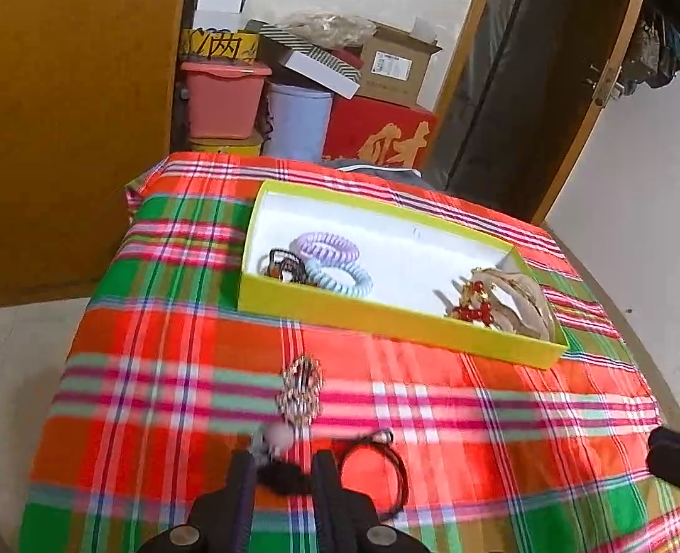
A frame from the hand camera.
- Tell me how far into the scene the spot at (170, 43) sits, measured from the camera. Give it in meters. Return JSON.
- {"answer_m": 0.550}
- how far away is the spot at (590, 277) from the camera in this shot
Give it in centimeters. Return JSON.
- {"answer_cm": 174.8}
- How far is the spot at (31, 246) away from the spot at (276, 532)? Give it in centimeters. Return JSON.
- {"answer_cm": 85.6}
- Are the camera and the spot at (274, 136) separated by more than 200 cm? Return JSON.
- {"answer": false}
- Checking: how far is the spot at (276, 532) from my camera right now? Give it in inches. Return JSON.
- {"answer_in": 6.0}
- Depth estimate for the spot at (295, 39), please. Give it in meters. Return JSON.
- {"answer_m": 0.891}
